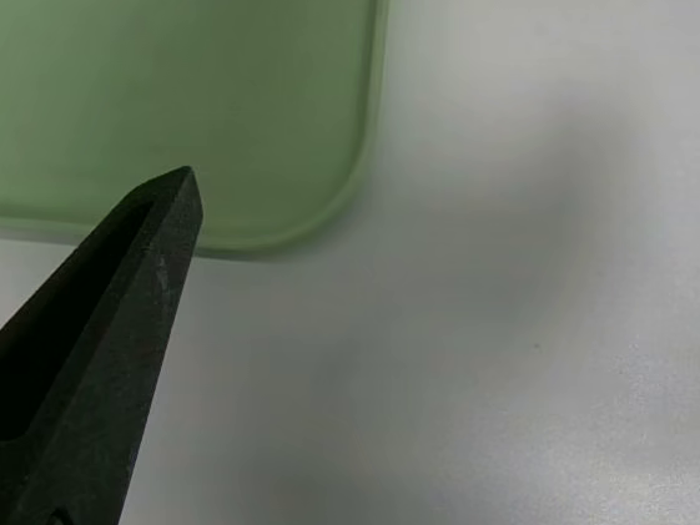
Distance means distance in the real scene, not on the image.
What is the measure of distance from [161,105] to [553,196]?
0.367 feet

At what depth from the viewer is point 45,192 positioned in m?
0.235

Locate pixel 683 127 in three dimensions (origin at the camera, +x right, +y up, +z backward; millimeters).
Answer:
(91, 37, -212)

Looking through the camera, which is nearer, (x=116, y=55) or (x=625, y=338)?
(x=625, y=338)

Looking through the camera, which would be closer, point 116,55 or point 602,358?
point 602,358

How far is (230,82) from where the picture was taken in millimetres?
229

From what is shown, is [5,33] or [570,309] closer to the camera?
[570,309]

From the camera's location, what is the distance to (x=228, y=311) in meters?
0.229

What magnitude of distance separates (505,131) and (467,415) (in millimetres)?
78

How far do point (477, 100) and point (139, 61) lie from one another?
0.314ft

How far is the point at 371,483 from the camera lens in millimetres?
222

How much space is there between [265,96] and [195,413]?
0.294 feet

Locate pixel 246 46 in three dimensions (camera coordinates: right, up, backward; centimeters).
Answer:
(-2.8, 6.1, -22.8)

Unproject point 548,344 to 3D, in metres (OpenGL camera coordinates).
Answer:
(0.054, -0.022, -0.216)

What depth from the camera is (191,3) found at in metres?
0.231

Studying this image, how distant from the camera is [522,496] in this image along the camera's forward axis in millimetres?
216

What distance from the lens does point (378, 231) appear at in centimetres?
22.4

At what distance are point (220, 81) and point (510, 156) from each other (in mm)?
84

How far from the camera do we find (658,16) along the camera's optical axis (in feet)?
0.701

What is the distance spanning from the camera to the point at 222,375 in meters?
0.229
